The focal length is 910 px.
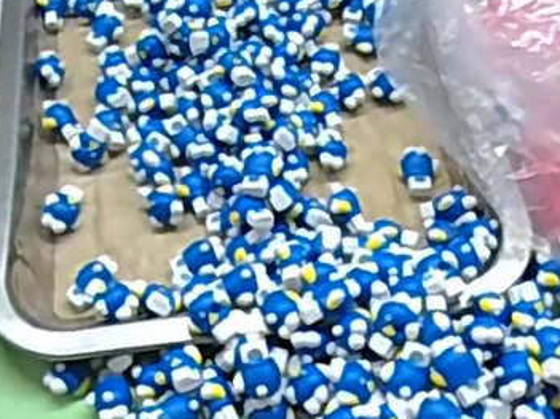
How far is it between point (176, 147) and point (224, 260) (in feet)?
0.203

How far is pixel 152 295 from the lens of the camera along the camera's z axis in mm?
338

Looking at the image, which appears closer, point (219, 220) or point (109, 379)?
point (109, 379)

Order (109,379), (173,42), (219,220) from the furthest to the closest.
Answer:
(173,42) > (219,220) > (109,379)

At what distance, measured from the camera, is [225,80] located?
1.282 ft

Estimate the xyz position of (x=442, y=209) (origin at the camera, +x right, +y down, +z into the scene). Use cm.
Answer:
(6.5, 0.0, 36.7)

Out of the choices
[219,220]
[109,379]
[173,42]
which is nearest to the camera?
[109,379]

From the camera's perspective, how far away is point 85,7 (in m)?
0.442

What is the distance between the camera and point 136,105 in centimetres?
40.4

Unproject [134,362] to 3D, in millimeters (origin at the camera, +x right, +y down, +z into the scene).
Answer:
(-53, 56, 334)

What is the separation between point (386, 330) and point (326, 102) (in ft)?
0.426

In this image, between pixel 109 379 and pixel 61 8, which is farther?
pixel 61 8

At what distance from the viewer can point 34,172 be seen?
0.390m

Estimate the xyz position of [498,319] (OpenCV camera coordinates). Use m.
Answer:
(0.076, 0.038, 0.320)

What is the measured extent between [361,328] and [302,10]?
0.177m

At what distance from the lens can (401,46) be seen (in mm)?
404

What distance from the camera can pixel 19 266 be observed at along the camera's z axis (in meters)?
0.357

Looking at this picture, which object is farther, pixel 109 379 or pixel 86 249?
pixel 86 249

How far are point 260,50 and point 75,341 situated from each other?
0.155 metres

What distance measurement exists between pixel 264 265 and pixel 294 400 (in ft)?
0.170

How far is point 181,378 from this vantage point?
31.5cm

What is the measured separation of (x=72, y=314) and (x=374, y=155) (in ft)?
0.479

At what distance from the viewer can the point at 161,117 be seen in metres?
0.400
